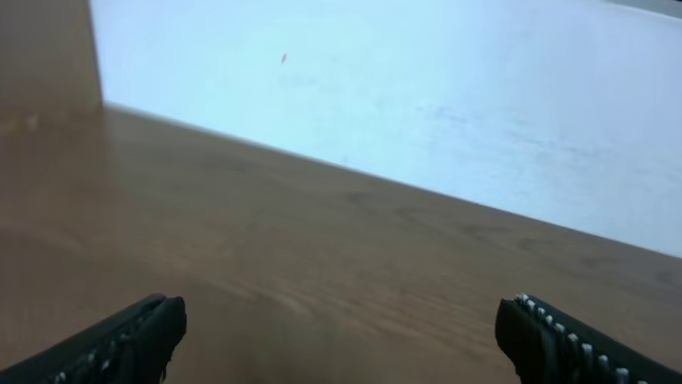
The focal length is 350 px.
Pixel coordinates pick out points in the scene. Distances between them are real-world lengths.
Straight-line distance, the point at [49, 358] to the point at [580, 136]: 26.8 inches.
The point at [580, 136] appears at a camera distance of 22.2 inches.
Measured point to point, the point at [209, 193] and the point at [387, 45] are 13.9 inches apart.
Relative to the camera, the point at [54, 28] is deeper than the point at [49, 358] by 19.0 inches.
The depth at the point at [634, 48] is 19.6 inches.
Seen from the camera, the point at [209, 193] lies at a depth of 19.4 inches.
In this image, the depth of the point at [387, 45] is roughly 21.4 inches.
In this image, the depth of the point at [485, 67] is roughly 21.2 inches.
